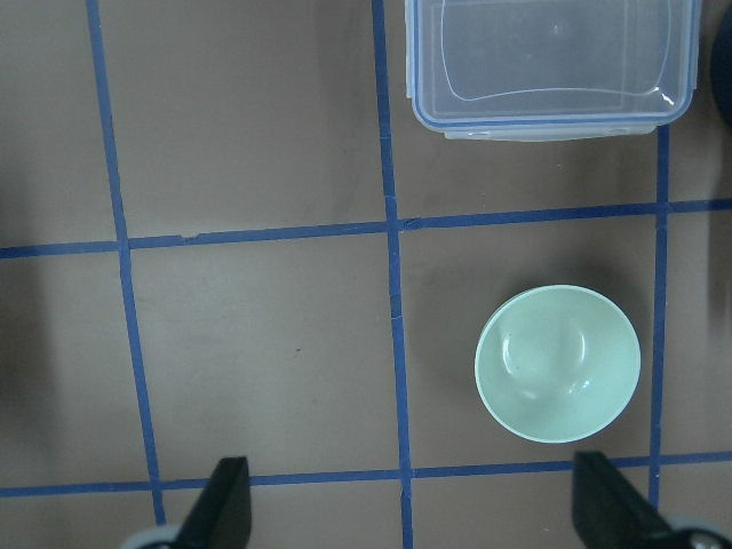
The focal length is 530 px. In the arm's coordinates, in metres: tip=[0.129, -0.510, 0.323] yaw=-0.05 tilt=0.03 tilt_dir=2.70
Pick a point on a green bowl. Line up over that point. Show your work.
Green bowl: at (558, 364)
Spot straight below the gripper: (392, 302)
Error right in the picture ~ 0.149 m
Error up in the picture ~ -0.060 m
Picture right, in the arm's axes = (cos(yaw), sin(yaw)) = (cos(-0.05), sin(-0.05)) = (0.999, -0.050)
Picture up, in the arm's axes = (-sin(yaw), cos(yaw)) = (0.050, 0.999)
Move = error right * picture right + error up * picture up = 0.149 * (0.999, -0.050) + (-0.060) * (0.050, 0.999) = (0.146, -0.067) m
Goal = tip + move = (0.129, -0.510) + (0.146, -0.067) = (0.275, -0.577) m
Distance to move = sqrt(0.146**2 + (-0.067)**2) = 0.161 m
Lined up before moving (within 0.02 m)? 0.161 >= 0.02, so no
